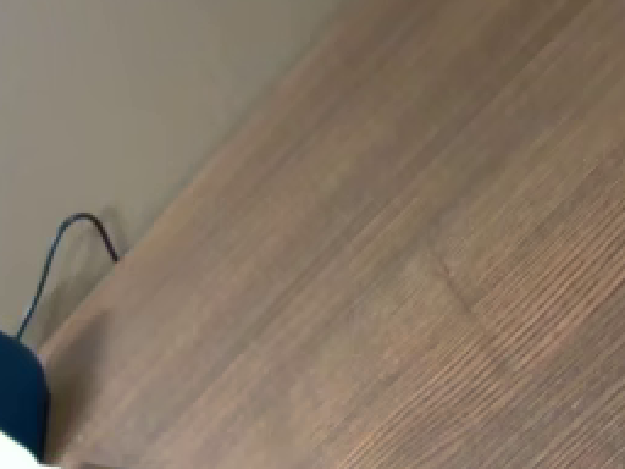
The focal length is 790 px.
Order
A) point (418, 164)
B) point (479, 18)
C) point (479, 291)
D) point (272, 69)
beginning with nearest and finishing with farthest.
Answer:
point (479, 291)
point (418, 164)
point (479, 18)
point (272, 69)

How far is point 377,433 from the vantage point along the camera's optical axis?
1.061 ft

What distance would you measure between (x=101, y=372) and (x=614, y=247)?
0.377 metres

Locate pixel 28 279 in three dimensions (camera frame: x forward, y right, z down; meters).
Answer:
(0.646, -0.226, 0.035)

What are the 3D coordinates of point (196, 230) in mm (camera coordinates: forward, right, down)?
(570, -82, -4)

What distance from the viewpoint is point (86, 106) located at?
23.44 inches

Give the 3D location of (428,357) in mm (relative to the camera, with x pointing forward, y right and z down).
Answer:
(325, 47, 49)

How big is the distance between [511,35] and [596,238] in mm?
160

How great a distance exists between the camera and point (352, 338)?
370mm

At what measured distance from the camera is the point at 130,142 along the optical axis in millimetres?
617

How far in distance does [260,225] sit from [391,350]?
17.7 centimetres

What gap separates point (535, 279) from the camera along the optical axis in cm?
30.4

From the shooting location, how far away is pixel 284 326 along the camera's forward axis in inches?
16.42

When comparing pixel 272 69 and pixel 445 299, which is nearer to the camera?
pixel 445 299

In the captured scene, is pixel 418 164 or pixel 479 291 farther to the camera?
pixel 418 164

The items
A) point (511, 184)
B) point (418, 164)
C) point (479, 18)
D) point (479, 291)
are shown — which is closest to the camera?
point (479, 291)

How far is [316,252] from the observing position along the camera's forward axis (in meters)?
0.435

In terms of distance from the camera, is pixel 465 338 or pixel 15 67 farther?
pixel 15 67

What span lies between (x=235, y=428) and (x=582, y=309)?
190 millimetres

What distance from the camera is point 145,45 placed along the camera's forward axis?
58.6 cm

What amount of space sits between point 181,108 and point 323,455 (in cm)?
35.1

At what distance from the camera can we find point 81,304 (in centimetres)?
65.2

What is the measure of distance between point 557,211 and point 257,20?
0.353 m
